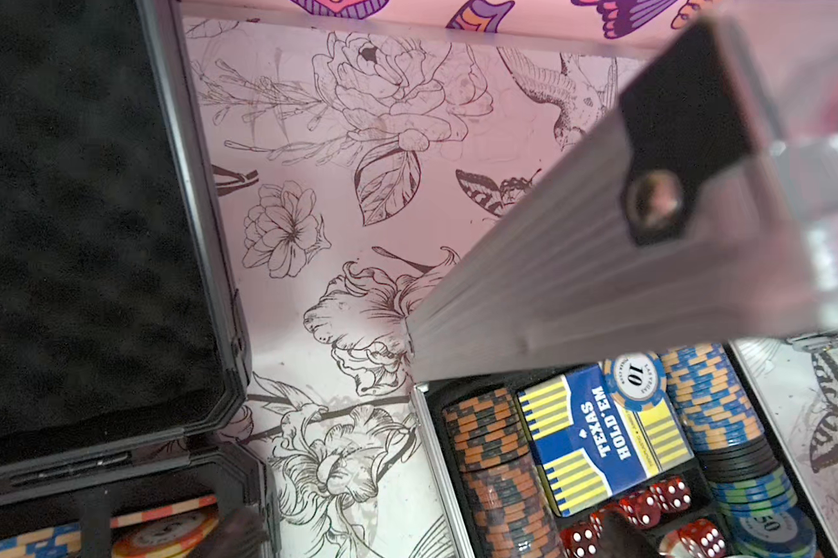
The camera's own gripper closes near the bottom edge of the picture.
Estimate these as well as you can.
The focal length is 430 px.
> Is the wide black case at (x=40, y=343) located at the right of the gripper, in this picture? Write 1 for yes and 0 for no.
0
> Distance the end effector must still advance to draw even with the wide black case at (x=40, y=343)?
Approximately 3.5 in.
